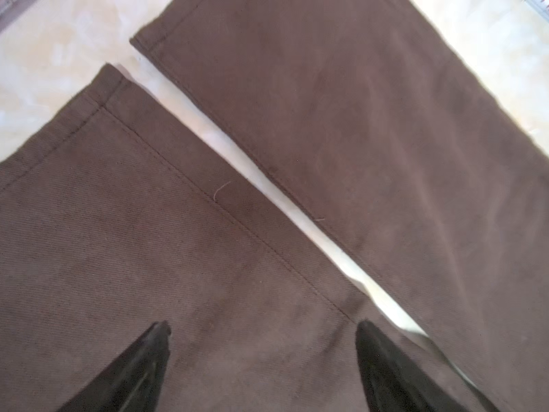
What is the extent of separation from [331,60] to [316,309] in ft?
0.63

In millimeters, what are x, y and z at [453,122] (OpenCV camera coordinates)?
(165, -73, 224)

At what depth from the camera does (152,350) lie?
0.273 feet

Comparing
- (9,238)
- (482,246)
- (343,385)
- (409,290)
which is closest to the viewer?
(9,238)

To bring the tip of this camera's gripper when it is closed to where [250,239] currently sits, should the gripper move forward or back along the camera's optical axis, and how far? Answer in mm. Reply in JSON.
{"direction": "forward", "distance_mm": 71}

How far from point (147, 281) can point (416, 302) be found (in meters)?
0.20

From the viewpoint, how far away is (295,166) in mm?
182

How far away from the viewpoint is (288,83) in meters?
0.19

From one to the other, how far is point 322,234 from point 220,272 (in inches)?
3.18

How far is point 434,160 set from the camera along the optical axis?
0.701 feet

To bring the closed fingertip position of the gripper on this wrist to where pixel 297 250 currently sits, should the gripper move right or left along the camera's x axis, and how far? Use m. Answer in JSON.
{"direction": "right", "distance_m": 0.022}

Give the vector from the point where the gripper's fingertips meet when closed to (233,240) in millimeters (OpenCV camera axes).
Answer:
(-24, -26, 68)

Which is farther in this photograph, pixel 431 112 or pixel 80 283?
pixel 431 112

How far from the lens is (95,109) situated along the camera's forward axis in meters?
0.15

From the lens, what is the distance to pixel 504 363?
0.675 feet

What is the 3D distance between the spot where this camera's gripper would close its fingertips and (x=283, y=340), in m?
0.08

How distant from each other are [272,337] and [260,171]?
11.1 cm

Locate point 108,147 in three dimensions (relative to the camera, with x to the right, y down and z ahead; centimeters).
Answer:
(-11.5, -3.8, 15.2)

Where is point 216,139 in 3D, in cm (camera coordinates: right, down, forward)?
(-4.4, -4.7, 17.1)

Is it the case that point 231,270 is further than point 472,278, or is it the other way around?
point 472,278

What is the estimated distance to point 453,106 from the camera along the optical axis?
0.23m

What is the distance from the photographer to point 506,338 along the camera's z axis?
0.685 feet

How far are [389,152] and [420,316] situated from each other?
0.13 metres

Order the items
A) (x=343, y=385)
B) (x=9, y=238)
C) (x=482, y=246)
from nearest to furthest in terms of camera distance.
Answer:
(x=9, y=238)
(x=343, y=385)
(x=482, y=246)

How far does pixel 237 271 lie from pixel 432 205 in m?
0.17

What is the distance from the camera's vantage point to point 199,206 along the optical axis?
0.527ft
